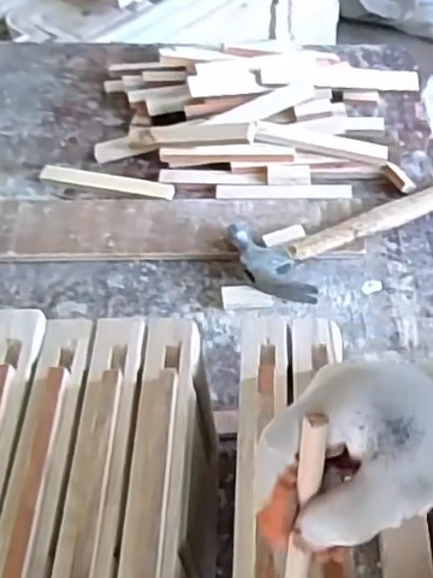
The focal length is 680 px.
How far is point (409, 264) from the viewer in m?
0.804

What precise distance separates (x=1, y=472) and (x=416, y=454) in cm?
30.2

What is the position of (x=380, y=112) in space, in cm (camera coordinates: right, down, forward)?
(23.6, -25.1, 97.9)

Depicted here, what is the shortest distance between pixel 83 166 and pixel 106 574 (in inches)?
25.03

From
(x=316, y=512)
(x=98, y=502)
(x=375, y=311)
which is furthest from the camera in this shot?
(x=375, y=311)

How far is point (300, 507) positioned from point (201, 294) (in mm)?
510

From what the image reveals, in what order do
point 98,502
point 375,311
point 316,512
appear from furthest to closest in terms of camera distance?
point 375,311 > point 98,502 > point 316,512

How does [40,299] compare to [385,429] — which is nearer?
[385,429]

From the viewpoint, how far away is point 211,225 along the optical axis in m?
0.847

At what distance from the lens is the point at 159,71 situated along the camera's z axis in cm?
100.1

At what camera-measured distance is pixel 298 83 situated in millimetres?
939

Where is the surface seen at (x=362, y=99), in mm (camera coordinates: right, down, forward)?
(211, -269, 983)

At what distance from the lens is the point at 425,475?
0.971 feet

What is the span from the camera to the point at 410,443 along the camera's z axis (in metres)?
0.297

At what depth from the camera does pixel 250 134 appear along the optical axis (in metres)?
0.869

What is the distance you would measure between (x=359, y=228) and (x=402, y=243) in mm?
65

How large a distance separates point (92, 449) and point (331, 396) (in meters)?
0.217

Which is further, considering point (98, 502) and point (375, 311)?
point (375, 311)

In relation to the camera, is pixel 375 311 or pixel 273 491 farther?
pixel 375 311

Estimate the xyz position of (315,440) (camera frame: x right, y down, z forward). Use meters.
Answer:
(0.045, 0.069, 0.304)

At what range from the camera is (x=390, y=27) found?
2245 millimetres

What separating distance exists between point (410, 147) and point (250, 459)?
2.032 ft

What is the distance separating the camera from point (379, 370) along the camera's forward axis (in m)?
0.310
